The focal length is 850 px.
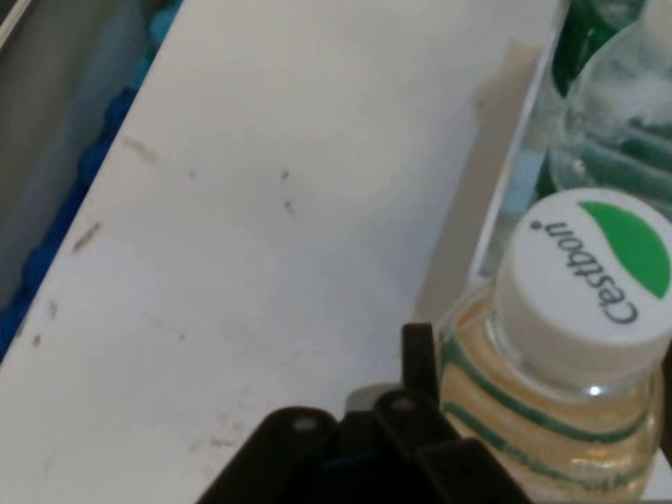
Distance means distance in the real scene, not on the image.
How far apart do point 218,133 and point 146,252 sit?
0.250ft

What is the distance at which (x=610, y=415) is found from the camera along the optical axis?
6.12 inches

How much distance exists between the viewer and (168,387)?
38.5 cm

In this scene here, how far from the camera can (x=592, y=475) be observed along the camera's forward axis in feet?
0.526

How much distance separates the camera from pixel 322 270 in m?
0.409

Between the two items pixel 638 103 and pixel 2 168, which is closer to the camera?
pixel 638 103

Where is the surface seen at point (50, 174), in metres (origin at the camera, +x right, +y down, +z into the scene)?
(-0.243, -0.067, 0.744)

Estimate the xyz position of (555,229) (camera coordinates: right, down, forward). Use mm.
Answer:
(40, -4, 153)

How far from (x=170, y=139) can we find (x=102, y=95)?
376 mm

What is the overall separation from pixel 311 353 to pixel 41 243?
44.2 centimetres

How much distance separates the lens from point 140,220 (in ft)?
1.401

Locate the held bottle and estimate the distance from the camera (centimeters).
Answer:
(589,349), 14.1 centimeters

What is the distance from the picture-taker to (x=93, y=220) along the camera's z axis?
1.408ft

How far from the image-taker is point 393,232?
1.368ft

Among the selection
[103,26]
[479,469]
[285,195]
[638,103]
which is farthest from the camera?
[103,26]

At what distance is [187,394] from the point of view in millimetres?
383

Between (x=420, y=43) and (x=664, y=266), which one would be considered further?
(x=420, y=43)

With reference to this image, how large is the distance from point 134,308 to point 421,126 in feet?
0.564
